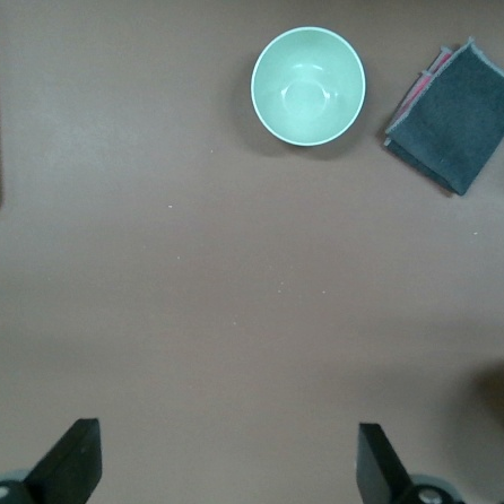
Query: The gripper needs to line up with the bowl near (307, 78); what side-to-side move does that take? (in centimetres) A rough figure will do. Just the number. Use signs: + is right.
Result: 7
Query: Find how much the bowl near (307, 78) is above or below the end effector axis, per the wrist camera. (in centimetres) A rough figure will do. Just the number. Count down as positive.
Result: -24
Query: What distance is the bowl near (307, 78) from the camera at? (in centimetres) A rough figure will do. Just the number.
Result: 49
